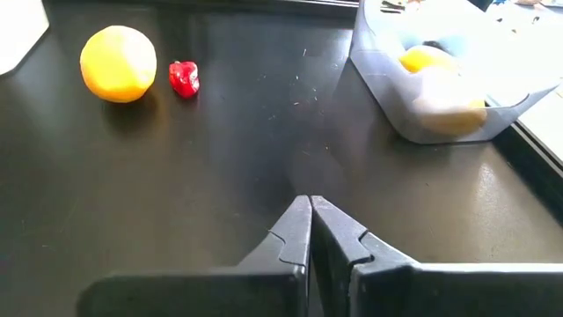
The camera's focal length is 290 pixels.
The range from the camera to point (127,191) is 20.5 cm.
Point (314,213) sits 8.8 cm from the camera.
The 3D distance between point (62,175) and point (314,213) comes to 20.8 cm.
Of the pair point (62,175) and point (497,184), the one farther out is point (497,184).
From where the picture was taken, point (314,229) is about 8.6 cm away.
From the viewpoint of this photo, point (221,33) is 37.4 cm away.
